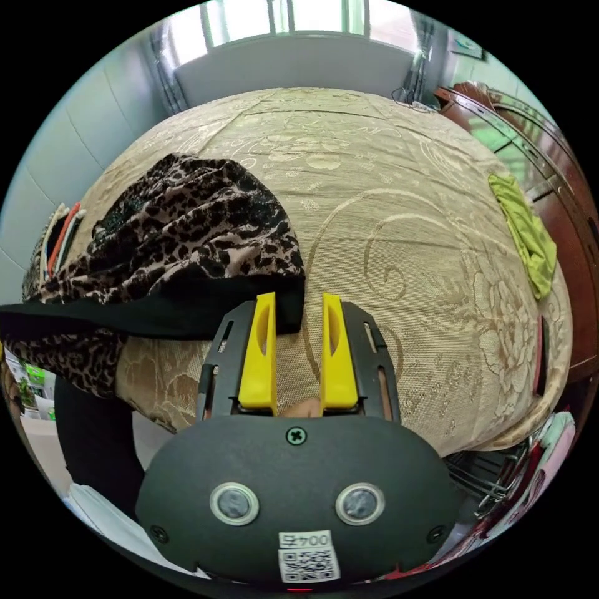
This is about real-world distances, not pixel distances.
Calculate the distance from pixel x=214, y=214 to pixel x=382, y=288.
10.5 in
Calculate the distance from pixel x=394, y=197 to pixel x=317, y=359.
12.3 in
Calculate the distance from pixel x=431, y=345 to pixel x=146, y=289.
16.1 in
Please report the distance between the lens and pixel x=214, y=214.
9.0 in
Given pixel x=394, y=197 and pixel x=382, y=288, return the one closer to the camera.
pixel x=382, y=288
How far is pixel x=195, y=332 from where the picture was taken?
7.2 in
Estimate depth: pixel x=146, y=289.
7.9 in
